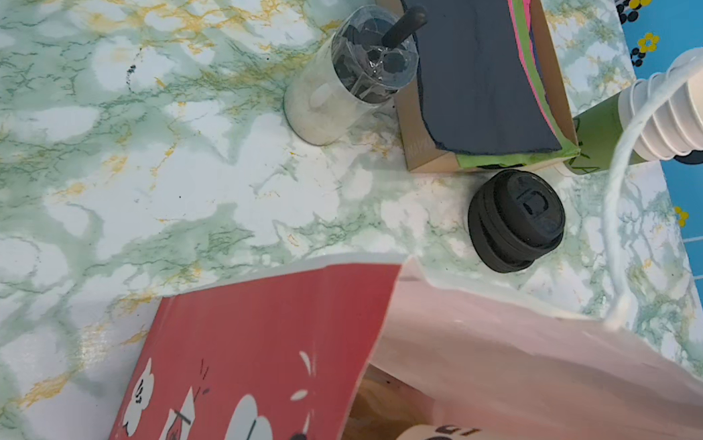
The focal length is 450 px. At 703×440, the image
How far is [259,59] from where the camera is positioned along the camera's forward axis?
15.34 inches

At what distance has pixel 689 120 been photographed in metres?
0.468

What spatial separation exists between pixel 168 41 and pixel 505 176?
13.42 inches

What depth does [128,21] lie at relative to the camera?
33.1cm

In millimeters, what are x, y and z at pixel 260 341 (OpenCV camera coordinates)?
(-27, 33, 130)

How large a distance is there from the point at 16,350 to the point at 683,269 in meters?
0.825

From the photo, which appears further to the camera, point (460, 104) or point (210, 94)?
point (460, 104)

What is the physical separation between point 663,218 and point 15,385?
81.3 cm

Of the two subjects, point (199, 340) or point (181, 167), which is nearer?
point (199, 340)

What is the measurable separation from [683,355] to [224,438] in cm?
73.1

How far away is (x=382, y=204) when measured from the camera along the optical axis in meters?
0.435

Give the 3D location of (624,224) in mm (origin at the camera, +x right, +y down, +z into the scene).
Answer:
(370, 4, 660)

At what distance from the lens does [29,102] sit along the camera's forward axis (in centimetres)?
28.3

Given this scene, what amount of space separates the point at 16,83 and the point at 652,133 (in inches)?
22.80

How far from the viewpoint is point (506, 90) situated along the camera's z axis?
18.87 inches

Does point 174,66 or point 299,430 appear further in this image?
point 174,66

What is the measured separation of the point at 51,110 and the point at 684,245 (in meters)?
0.843

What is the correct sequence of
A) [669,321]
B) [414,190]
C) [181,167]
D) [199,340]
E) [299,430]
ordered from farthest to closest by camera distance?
[669,321]
[414,190]
[181,167]
[199,340]
[299,430]

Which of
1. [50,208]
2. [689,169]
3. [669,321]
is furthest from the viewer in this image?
[689,169]

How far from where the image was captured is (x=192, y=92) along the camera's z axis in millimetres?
349

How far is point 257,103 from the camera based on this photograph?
38.1 cm

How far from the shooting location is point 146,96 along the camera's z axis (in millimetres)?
328

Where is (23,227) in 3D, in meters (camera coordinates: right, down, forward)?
(-0.211, 0.004, 0.270)
